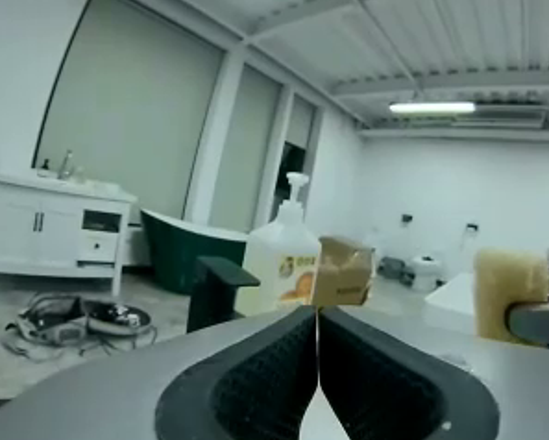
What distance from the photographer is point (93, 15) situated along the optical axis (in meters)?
2.044

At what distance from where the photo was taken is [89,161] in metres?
2.430

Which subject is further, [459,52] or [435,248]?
[435,248]

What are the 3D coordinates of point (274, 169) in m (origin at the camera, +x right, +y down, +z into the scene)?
(-0.006, -0.713, 3.910)

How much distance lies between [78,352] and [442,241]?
15.557 ft

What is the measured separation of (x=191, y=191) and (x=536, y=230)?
4.875 m

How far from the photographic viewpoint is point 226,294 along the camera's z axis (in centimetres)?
29.9

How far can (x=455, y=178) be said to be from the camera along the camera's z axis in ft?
13.186

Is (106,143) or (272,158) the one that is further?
(272,158)

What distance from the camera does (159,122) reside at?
2.843m

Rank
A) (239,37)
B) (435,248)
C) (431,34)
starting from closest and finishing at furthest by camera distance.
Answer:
(431,34) < (239,37) < (435,248)

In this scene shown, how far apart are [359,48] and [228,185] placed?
7.923 ft

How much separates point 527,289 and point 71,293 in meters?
2.556

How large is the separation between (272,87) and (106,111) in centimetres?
229.0

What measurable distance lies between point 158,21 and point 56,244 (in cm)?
239.9

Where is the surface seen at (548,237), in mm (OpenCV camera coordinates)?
(3981, 440, 3048)

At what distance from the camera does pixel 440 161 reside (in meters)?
4.178

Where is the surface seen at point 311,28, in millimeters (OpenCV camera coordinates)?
(380, -2185, 2722)

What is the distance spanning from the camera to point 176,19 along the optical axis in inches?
99.30

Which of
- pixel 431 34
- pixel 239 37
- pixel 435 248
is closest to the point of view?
pixel 431 34

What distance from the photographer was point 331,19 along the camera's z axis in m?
2.475

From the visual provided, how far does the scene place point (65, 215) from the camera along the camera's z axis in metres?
1.891
